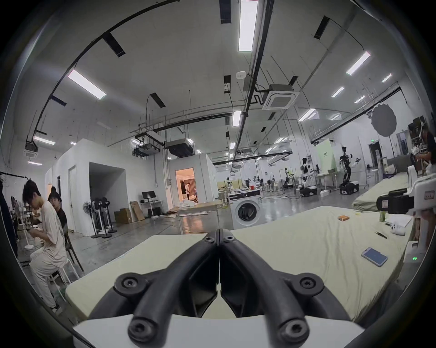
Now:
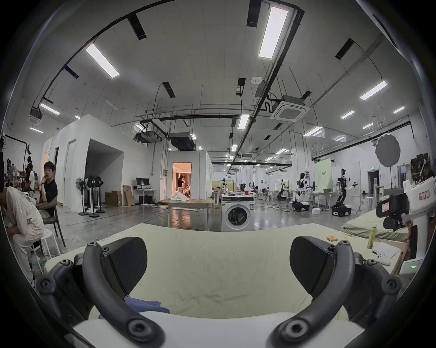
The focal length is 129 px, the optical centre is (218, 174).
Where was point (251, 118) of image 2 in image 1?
[244, 113]
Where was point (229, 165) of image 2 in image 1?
[230, 163]
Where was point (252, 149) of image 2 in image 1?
[250, 143]
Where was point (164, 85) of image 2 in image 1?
[152, 96]
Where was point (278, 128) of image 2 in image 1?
[272, 118]
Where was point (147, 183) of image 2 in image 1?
[153, 196]
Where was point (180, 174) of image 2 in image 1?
[184, 181]
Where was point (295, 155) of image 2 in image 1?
[293, 142]
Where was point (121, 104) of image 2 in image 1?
[113, 123]
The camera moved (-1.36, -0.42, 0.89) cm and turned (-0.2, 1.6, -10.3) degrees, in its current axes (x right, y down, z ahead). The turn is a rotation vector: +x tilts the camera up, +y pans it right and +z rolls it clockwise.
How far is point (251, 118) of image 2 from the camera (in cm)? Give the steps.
Match in image 1: (244, 113)
Lens distortion: too large to triangulate
Estimated depth ≈ 468.3 cm
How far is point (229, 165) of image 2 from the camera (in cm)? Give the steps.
Match in image 1: (230, 163)
Lens distortion: small
Without the rotation = (230, 163) rotated by (0.2, -1.6, 10.3) degrees = (228, 165)
Shift in x = 228 - 229 = -1 px, too small to triangulate
Estimated depth ≈ 896.4 cm
